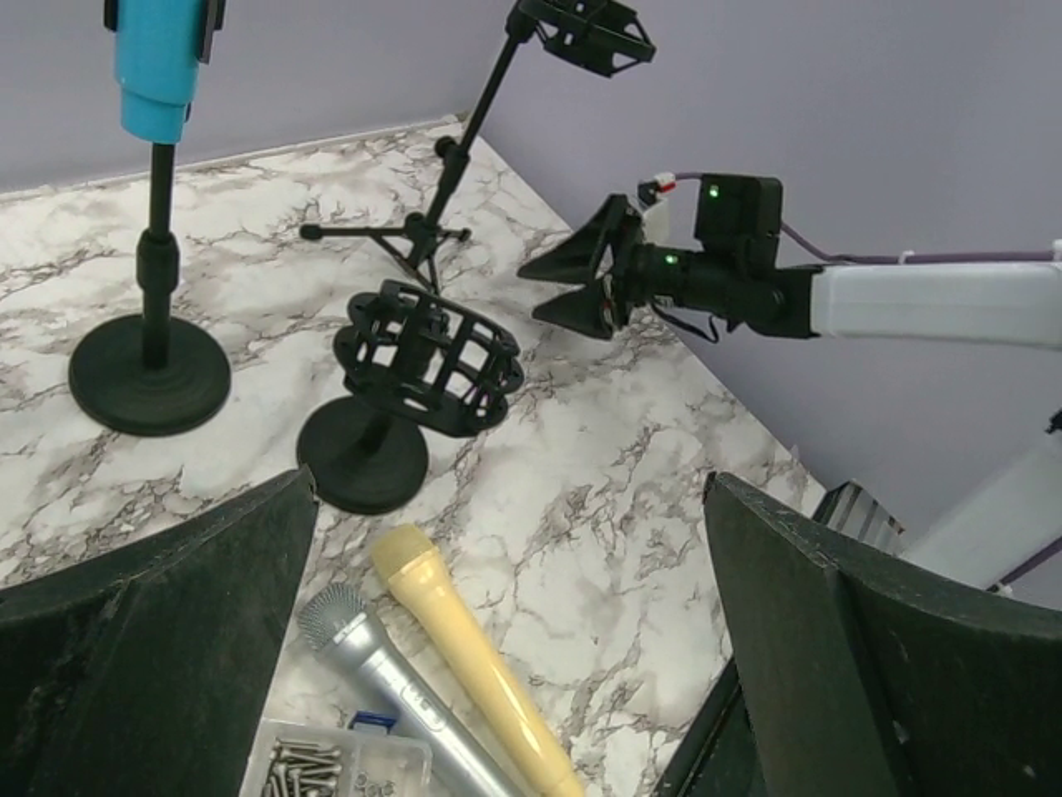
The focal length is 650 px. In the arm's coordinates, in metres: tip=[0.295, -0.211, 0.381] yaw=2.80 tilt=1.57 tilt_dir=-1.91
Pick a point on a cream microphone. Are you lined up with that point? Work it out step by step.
Cream microphone: at (410, 565)
Where the gripper would land, going straight down: (272, 770)
Offset right in the picture ≈ 0.059 m
Offset up in the picture ≈ 0.131 m
Picture right, in the arm's axes = (cos(yaw), sin(yaw)) = (cos(2.80), sin(2.80)) = (-0.942, 0.335)
Picture up, in the arm's axes = (-sin(yaw), cos(yaw)) = (-0.335, -0.942)
Move = offset right * picture right + offset up * picture up = 0.059 * (-0.942, 0.335) + 0.131 * (-0.335, -0.942) = (-0.099, -0.104) m
Target = tip + move = (0.295, -0.211) + (-0.099, -0.104) = (0.196, -0.315) m
Length of the move = sqrt((-0.099)^2 + (-0.104)^2) = 0.144 m
Lined up (within 0.02 m)? 0.144 >= 0.02, so no
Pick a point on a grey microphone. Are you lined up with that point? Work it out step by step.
Grey microphone: at (341, 630)
Where the gripper would land, going straight down: (272, 770)
Offset right in the picture ≈ 0.020 m
Offset up in the picture ≈ 0.078 m
Picture right, in the arm's axes = (cos(yaw), sin(yaw)) = (cos(2.80), sin(2.80)) = (-0.942, 0.335)
Picture up, in the arm's axes = (-sin(yaw), cos(yaw)) = (-0.335, -0.942)
Move = offset right * picture right + offset up * picture up = 0.020 * (-0.942, 0.335) + 0.078 * (-0.335, -0.942) = (-0.045, -0.067) m
Target = tip + move = (0.295, -0.211) + (-0.045, -0.067) = (0.250, -0.278) m
Length of the move = sqrt((-0.045)^2 + (-0.067)^2) = 0.081 m
Lined up (within 0.02 m)? 0.081 >= 0.02, so no
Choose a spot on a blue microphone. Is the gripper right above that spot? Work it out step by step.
Blue microphone: at (163, 34)
Where the gripper would land, going straight down: (272, 770)
Offset right in the picture ≈ -0.143 m
Offset up in the picture ≈ 0.212 m
Picture right, in the arm's axes = (cos(yaw), sin(yaw)) = (cos(2.80), sin(2.80)) = (-0.942, 0.335)
Picture up, in the arm's axes = (-sin(yaw), cos(yaw)) = (-0.335, -0.942)
Move = offset right * picture right + offset up * picture up = -0.143 * (-0.942, 0.335) + 0.212 * (-0.335, -0.942) = (0.064, -0.248) m
Target = tip + move = (0.295, -0.211) + (0.064, -0.248) = (0.359, -0.459) m
Length of the move = sqrt(0.064^2 + (-0.248)^2) = 0.256 m
Lined up (within 0.02 m)? 0.256 >= 0.02, so no
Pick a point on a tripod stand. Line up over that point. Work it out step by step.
Tripod stand: at (584, 32)
Where the gripper would land, going straight down: (272, 770)
Offset right in the picture ≈ 0.051 m
Offset up in the picture ≈ 0.365 m
Picture right, in the arm's axes = (cos(yaw), sin(yaw)) = (cos(2.80), sin(2.80)) = (-0.942, 0.335)
Picture up, in the arm's axes = (-sin(yaw), cos(yaw)) = (-0.335, -0.942)
Move = offset right * picture right + offset up * picture up = 0.051 * (-0.942, 0.335) + 0.365 * (-0.335, -0.942) = (-0.170, -0.327) m
Target = tip + move = (0.295, -0.211) + (-0.170, -0.327) = (0.125, -0.538) m
Length of the move = sqrt((-0.170)^2 + (-0.327)^2) = 0.369 m
Lined up to begin with (within 0.02 m)? 0.369 >= 0.02, so no
